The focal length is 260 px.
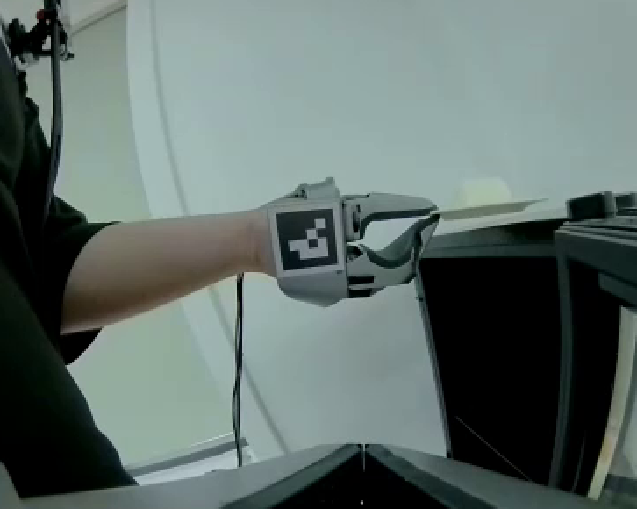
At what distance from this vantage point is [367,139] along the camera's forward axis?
817 mm

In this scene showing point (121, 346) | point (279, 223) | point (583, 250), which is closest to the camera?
point (583, 250)

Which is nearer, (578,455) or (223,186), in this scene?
(578,455)

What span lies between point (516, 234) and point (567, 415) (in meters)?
0.173

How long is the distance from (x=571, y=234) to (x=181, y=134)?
3.142ft

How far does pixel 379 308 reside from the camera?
794mm

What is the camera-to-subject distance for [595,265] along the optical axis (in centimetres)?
8.5

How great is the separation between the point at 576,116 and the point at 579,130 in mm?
36

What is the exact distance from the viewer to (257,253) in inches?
8.93

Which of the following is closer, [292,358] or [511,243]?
[511,243]

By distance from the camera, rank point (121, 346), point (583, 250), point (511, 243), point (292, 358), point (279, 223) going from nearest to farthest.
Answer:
point (583, 250)
point (279, 223)
point (511, 243)
point (292, 358)
point (121, 346)

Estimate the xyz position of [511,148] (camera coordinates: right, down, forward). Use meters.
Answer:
(0.553, -0.349, 0.670)

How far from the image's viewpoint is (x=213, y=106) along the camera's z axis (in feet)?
2.640

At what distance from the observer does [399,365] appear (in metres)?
0.791

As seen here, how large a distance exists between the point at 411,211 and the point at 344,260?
114 millimetres

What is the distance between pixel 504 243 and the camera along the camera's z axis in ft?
0.786

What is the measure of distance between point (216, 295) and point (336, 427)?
1.938 feet

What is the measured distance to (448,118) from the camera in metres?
0.829

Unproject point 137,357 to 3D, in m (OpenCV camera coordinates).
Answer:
(-0.725, 0.361, 0.912)

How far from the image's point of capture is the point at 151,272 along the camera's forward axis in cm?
22.4

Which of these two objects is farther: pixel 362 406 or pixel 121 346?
pixel 121 346

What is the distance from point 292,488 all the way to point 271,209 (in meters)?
0.168

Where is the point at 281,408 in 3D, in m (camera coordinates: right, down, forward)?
(-0.136, 0.495, 0.778)
